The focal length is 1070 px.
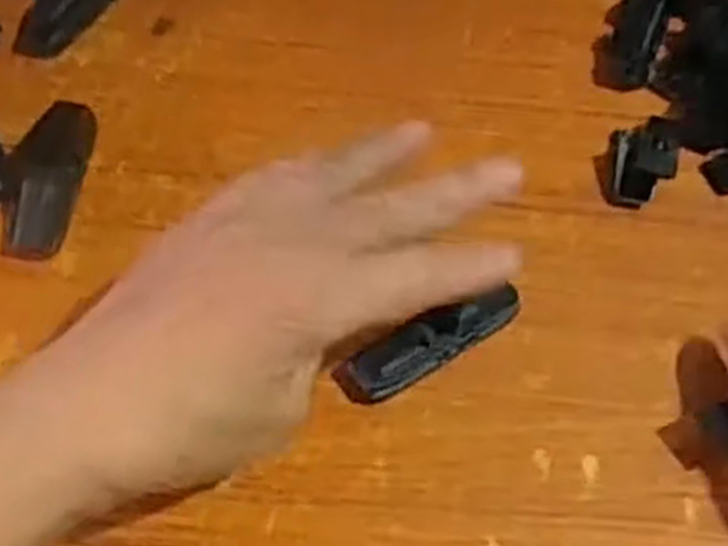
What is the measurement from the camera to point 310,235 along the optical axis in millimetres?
346

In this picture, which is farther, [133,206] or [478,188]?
[133,206]

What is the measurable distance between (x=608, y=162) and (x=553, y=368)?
0.109m

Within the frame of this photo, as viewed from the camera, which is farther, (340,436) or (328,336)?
(340,436)

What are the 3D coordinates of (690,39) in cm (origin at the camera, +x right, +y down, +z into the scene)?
(15.3, -11.0, 50.1)

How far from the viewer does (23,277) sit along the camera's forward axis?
411mm

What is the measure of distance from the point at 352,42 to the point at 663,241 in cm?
17.1

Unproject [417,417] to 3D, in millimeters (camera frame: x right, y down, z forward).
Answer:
(20, 53, 391)

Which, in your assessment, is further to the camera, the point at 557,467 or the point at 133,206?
the point at 133,206

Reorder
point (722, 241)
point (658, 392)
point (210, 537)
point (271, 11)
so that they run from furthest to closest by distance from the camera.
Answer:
point (271, 11) → point (722, 241) → point (658, 392) → point (210, 537)

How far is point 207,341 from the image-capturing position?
31.5 cm

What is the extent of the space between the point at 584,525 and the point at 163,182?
0.712 ft

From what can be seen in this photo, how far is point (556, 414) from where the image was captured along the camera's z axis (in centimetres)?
39.7

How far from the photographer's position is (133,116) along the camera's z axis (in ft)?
1.520

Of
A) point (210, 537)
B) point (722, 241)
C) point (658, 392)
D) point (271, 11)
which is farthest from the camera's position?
point (271, 11)

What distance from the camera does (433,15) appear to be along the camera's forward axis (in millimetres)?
512

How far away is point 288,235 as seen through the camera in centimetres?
34.5

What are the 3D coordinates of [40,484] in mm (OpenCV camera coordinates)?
(-89, 58, 294)

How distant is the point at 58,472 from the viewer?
0.296m

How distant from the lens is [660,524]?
0.377 m

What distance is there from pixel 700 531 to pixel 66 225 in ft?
0.869

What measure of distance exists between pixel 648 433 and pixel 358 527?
0.374 feet

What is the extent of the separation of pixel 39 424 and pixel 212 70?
0.231 metres
